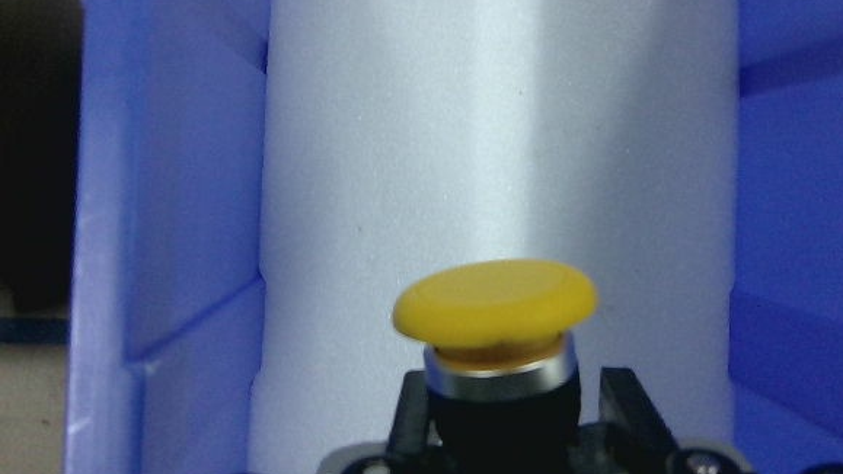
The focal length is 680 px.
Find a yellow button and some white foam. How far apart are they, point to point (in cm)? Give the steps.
Yellow button: pixel (505, 301), depth ≈ 13.9 cm
White foam: pixel (500, 86), depth ≈ 25.1 cm
Offset across the image ≈ 5.8 cm
Depth offset = 25.1 − 13.9 = 11.2 cm
Distance = √(offset across the image² + depth offset²) = √(5.8² + 11.2²) = 12.6 cm
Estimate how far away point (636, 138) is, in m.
0.255
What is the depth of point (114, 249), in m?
0.128
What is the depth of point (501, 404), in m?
0.131
